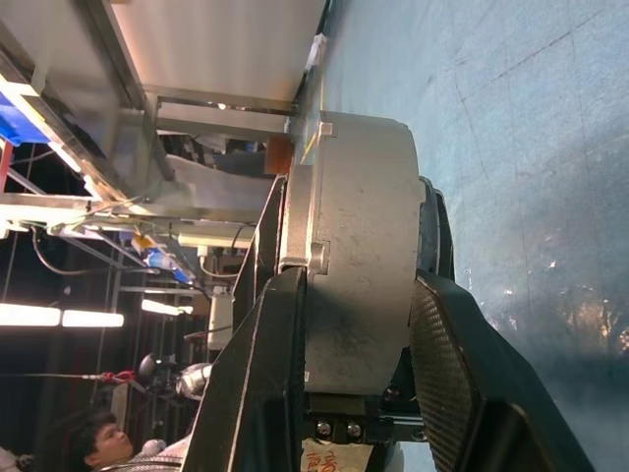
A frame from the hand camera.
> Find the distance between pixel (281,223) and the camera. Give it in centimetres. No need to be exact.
11 centimetres
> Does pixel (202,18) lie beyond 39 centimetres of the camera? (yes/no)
yes
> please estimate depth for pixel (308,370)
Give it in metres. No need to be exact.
0.10 metres
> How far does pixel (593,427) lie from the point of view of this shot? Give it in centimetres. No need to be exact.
13 centimetres
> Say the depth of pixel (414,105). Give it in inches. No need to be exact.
12 inches
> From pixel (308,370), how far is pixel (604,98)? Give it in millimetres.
145 millimetres
